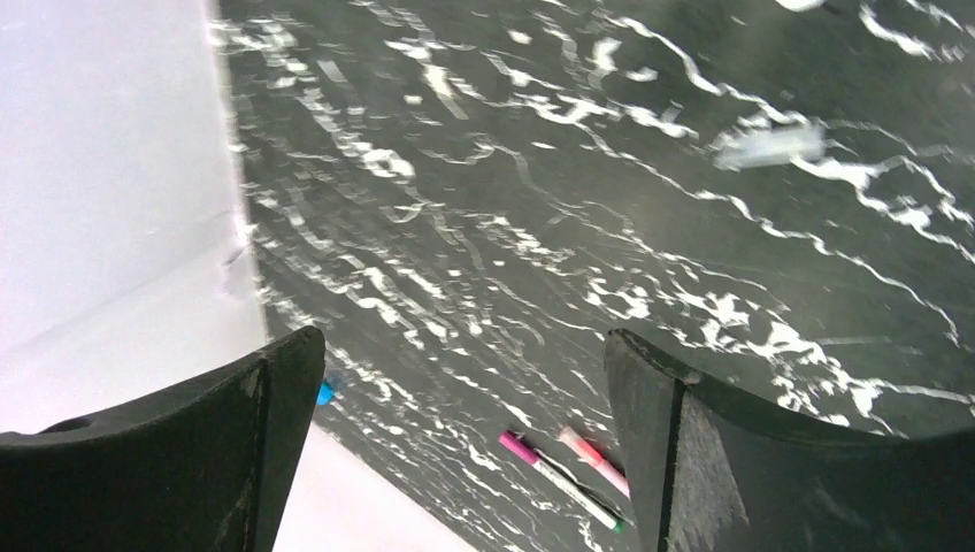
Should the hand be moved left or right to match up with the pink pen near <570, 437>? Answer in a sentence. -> For alignment with the pink pen near <570, 437>, the direction of travel is right.
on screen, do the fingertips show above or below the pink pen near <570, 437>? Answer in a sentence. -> In the photo, the fingertips are above the pink pen near <570, 437>.
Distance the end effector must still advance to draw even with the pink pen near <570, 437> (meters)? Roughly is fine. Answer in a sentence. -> The remaining forward travel before the fingers are even with the pink pen near <570, 437> is 0.09m.
